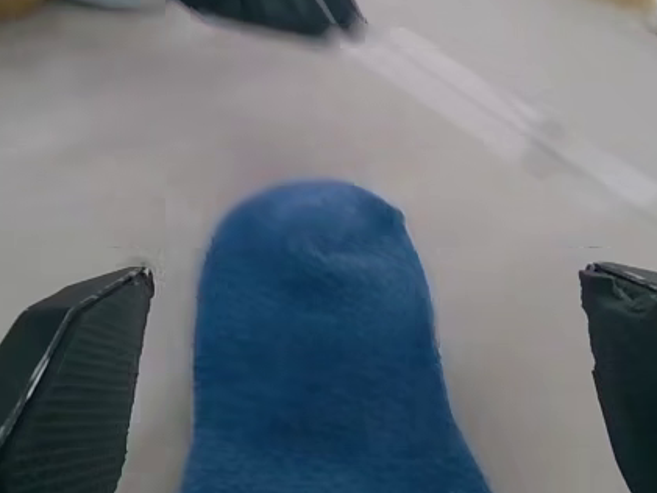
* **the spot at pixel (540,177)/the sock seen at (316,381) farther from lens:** spot at pixel (540,177)
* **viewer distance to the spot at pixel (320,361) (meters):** 0.17
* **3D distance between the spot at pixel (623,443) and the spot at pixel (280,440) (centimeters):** 9
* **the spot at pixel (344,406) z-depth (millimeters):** 162
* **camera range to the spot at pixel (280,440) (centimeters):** 15
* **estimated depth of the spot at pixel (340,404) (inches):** 6
